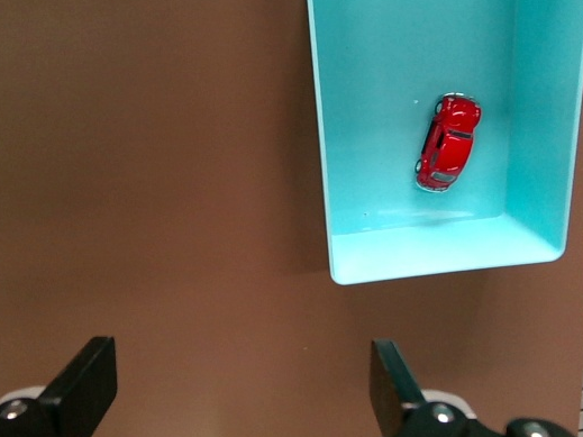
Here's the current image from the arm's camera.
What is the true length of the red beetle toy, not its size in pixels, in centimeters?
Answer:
Taking its longest dimension, the red beetle toy measures about 10.8 cm.
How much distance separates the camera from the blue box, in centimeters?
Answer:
The blue box sits 47.9 cm from the camera.
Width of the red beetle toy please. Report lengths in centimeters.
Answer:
Width-wise, the red beetle toy comes in at 4.8 cm.
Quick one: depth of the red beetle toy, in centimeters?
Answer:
The image puts the red beetle toy at a depth of 46.2 cm.
